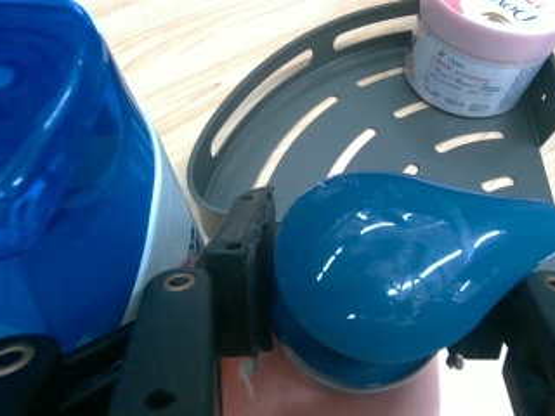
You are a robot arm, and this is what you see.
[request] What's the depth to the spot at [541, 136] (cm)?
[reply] 24.7
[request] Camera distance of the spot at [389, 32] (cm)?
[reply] 30.8
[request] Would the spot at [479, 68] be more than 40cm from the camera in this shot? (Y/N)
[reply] N
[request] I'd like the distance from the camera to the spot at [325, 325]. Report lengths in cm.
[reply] 7.1
